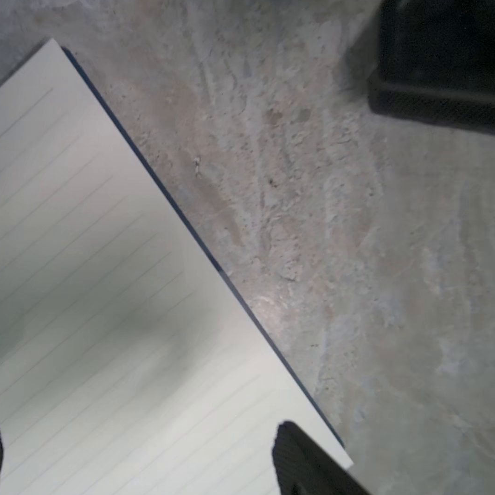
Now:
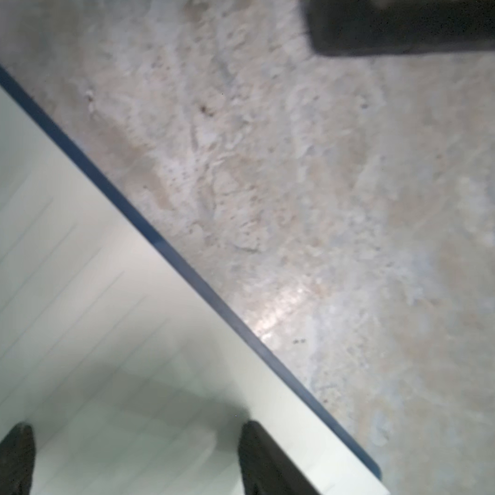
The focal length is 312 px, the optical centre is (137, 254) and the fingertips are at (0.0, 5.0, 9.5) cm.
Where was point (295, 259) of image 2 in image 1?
[318, 289]
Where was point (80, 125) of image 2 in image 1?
[188, 180]
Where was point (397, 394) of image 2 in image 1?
[372, 387]
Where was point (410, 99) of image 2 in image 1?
[398, 194]
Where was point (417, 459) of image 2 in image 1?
[380, 433]
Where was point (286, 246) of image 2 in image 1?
[313, 279]
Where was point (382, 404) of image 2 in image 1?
[362, 393]
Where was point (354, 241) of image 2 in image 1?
[356, 281]
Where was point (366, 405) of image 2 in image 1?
[352, 393]
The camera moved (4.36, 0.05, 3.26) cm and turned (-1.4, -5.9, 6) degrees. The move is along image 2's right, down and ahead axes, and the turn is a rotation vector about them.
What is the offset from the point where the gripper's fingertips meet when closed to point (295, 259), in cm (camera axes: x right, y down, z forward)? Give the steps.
Same point in image 1: (318, 289)
Lens distortion: small
With the camera's turn undone = (318, 289) rotated by (1.4, 5.9, -6) degrees = (366, 261)
Disparity in x = 366 - 295 = 71 px
Pixels from centre = 366 - 137 = 229 px
Depth = (focal length * move right - pixels from centre * move ahead) / disparity = (312 * 4.36 - 229 * 3.26) / 71 = (1360.32 - 746.54) / 71 = 613.78 / 71 = 8.6 cm
Right of the camera = (x - centre x) * depth / focal length = (295 - 137) * 8.6 / 312 = 4.4 cm
Down from the camera = (y - centre y) * depth / focal length = (259 - 254) * 8.6 / 312 = 0.1 cm
Offset = (right, down, depth) - fingertips = (4.4, 0.1, 8.6) - (0.0, 5.0, 9.5) = (4.4, -4.9, -0.9) cm
Between the fingers? no
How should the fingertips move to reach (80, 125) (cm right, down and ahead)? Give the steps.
Same point in image 1: (188, 180)
Lens distortion: small
With the camera's turn undone = (188, 180) rotated by (1.4, 5.9, -6) degrees = (213, 163)
Disparity in x = 213 - 80 = 133 px
Pixels from centre = 213 - 137 = 76 px
Depth = (focal length * move right - pixels from centre * move ahead) / disparity = (312 * 4.36 - 76 * 3.26) / 133 = (1360.32 - 247.76) / 133 = 1112.56 / 133 = 8.4 cm
Right of the camera: about -1.5 cm
Down from the camera: about -3.2 cm
Offset = (right, down, depth) - fingertips = (-1.5, -3.2, 8.4) - (0.0, 5.0, 9.5) = (-1.5, -8.2, -1.1) cm
Between the fingers? no
